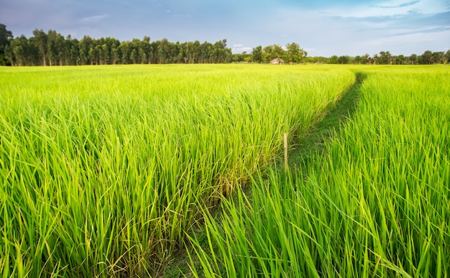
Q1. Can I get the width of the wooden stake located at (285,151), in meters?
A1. 0.034 meters or so.

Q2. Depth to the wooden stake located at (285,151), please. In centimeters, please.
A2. Maybe 436.7 centimeters.

